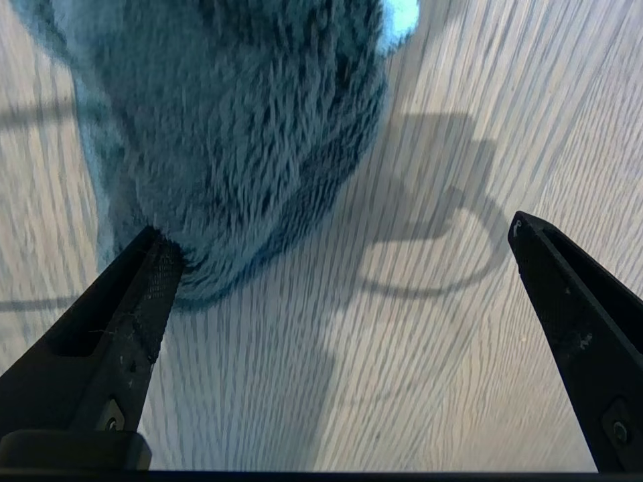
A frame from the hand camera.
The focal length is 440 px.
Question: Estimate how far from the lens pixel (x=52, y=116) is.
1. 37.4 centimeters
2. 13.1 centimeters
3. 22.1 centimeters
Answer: 2

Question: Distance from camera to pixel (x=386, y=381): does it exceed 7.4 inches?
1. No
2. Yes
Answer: 2

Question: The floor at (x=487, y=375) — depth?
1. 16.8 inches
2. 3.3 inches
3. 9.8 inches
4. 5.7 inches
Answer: 3

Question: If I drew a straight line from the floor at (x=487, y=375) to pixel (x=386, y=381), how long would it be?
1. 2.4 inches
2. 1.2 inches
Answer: 1

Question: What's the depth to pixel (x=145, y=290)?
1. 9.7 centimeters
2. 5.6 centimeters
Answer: 1

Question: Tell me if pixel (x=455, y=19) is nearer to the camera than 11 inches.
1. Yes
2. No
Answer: 1

